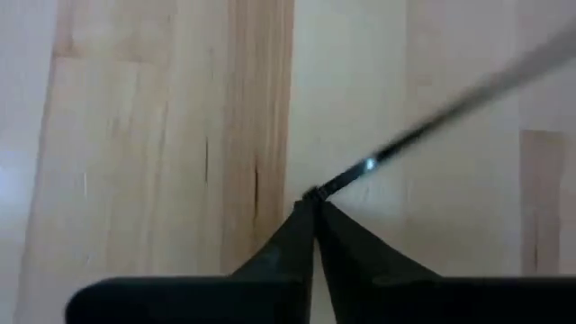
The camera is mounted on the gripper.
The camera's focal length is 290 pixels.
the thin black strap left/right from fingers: Right: 7.7 centimetres.
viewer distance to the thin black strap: 9.6 centimetres.
